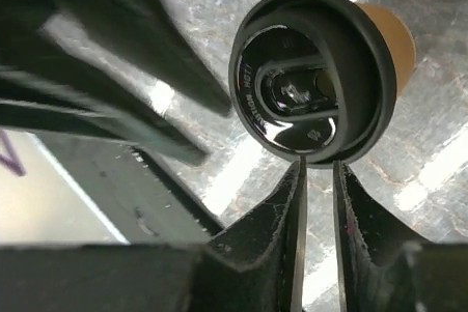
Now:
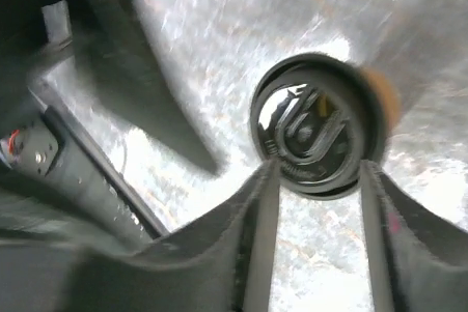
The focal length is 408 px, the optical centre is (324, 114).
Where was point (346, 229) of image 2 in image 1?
hidden
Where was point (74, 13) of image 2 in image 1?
moved
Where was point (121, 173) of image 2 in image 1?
hidden
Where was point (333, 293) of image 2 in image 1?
hidden
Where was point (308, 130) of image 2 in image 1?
moved
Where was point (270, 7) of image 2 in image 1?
out of view
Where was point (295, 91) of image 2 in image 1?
moved
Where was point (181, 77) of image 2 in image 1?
out of view
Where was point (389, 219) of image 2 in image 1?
on the gripper
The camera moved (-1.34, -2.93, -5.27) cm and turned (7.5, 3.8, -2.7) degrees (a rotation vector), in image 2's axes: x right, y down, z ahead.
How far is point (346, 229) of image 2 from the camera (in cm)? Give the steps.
Same point in image 1: hidden, so can't triangulate
Depth by eye ≈ 34.9 cm
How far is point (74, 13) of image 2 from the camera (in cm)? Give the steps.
Same point in image 1: it moved, so can't triangulate
Depth by eye ≈ 14.6 cm
